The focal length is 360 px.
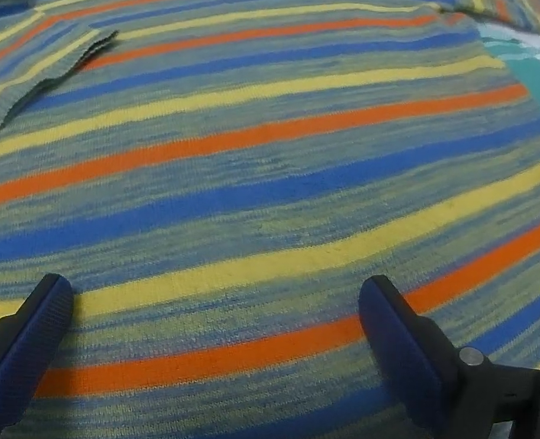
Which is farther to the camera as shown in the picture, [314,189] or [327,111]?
[327,111]

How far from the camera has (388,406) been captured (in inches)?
3.50

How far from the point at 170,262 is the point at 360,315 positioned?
0.058 meters

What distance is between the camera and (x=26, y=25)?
0.587ft

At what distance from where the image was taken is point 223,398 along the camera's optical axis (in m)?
0.087

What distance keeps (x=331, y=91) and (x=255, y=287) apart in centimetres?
9.5

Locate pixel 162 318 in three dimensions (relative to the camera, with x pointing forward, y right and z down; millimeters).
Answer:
(97, -29, 28)

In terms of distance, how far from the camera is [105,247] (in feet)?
0.347

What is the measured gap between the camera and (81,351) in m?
0.088

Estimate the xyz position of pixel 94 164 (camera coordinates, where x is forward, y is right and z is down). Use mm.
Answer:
(122, -64, -19)

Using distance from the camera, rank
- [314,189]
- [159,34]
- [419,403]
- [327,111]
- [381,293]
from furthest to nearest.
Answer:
[159,34] > [327,111] > [314,189] > [381,293] > [419,403]

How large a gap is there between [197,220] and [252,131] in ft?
0.145

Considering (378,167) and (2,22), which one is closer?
(378,167)

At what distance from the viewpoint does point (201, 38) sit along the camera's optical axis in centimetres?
17.0

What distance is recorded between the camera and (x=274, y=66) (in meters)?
0.160

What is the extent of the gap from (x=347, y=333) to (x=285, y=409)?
0.090 ft

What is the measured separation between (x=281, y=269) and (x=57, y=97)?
5.04 inches

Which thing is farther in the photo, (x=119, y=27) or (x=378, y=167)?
(x=119, y=27)

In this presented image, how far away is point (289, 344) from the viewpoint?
0.096 metres

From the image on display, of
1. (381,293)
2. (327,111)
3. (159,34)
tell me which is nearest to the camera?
(381,293)

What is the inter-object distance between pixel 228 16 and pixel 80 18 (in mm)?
98

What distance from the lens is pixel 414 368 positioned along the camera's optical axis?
7.6 centimetres

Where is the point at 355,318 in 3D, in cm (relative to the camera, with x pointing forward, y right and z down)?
(10.2, 2.5, 2.9)
